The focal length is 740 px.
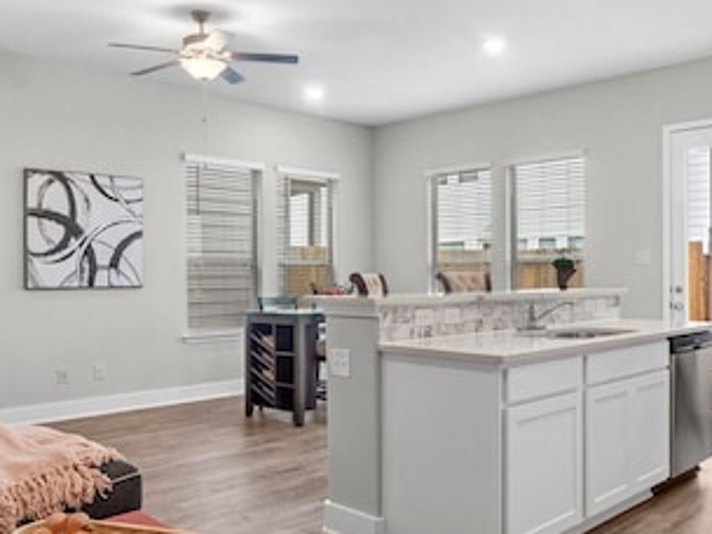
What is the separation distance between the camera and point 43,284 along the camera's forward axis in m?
5.98

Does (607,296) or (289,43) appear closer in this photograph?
(607,296)

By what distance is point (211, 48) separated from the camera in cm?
497

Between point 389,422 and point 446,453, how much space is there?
33 centimetres

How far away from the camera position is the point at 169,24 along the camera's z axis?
5.14 metres

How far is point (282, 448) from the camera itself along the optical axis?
198 inches

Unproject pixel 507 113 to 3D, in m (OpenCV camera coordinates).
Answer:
(1.53, -1.54, 7.35)

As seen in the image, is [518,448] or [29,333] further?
[29,333]

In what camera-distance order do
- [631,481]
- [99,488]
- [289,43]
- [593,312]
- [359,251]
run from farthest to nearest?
[359,251] > [289,43] > [593,312] > [631,481] > [99,488]

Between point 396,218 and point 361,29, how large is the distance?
11.1 feet

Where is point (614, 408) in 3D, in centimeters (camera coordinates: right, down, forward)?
(122, 66, 339)

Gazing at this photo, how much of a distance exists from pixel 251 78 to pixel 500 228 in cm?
285

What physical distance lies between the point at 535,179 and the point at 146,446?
434 centimetres

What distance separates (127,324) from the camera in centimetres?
650

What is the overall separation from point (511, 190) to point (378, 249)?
1899 mm

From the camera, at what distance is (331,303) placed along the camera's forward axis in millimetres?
3355

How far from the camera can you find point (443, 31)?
5264 mm

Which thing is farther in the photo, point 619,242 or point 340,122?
point 340,122

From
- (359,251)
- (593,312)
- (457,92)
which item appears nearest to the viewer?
(593,312)

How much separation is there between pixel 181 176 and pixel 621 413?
471 centimetres

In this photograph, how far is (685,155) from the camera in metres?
6.02

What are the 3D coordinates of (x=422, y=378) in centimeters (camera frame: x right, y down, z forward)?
(28, 45, 300)

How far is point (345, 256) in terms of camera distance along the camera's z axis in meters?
8.33
